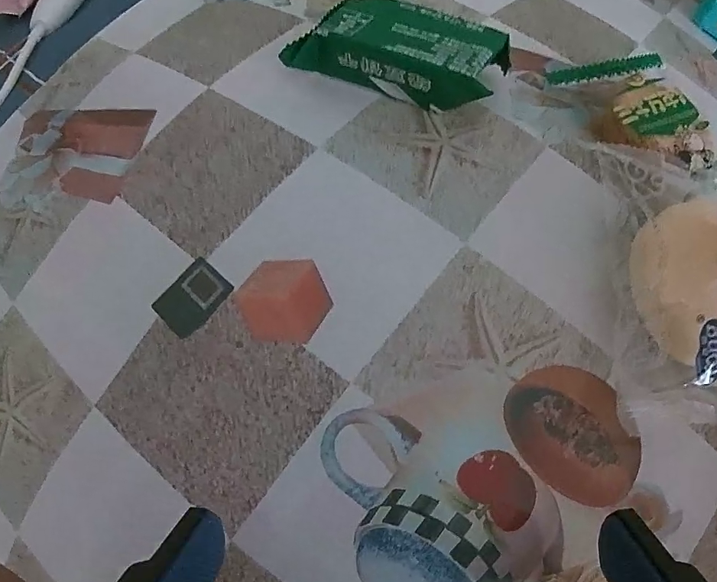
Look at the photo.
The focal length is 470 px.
Could you estimate how far the green packet at pixel [403, 53] is from the camera? Round it. Tell me briefly.
Answer:
It's about 6 inches away.
How far back from the lens is the wrapped bun at pixel [705, 293]? Round it. Tell me briefly.
Answer:
Estimated at 4 inches.
which one closer to camera, the spot at pixel [320, 360] or the spot at pixel [698, 40]? Tell me briefly.
Answer:
I'd say the spot at pixel [320, 360].
2 inches: is the spot at pixel [371, 579] farther than that from the camera? (Y/N)
Answer:
Y
From the camera's point of view, is the spot at pixel [488, 31] or the spot at pixel [520, 15] farther away? Tell me briefly.
Answer:
My answer is the spot at pixel [520, 15].
From this vantage point, how far off is the spot at pixel [67, 118]? Round it. Tell me briefly.
Answer:
Looks like 8 inches.
does the spot at pixel [64, 233] sit further than 20 inches away from the lens
(Y/N)
Answer:
N
Give me the direct distance from the green packet at pixel [403, 53] to the wrapped bun at pixel [705, 293]. Round it. Tell me briefly.
Answer:
About 5 inches apart.
